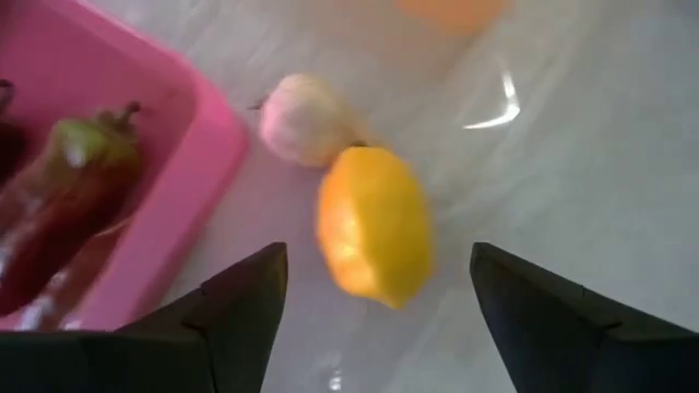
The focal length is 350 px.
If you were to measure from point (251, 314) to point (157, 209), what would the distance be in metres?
0.086

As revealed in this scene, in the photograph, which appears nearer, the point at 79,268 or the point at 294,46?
the point at 79,268

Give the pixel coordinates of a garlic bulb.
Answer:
(300,104)

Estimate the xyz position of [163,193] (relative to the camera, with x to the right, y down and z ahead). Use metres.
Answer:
(-0.073, -0.002, 0.136)

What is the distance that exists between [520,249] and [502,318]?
9.1cm

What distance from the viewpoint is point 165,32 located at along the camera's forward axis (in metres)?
0.190

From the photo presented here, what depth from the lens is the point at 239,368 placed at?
0.235 ft

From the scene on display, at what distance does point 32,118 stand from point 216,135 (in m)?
0.132

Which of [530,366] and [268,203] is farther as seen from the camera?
[268,203]

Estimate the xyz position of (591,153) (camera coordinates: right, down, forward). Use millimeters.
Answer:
(114, -22, 166)

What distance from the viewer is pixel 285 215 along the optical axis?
7.14 inches

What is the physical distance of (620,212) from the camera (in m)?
0.164

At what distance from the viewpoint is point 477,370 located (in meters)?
0.170

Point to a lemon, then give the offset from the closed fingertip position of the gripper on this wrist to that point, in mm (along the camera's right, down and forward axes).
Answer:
(375,224), offset (-2, -10, 18)

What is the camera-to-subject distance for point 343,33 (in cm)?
18.0

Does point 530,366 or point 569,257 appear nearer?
point 530,366

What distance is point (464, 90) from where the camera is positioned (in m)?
0.173

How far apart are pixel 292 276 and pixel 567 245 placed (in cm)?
13.5

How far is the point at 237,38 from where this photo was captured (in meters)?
0.186
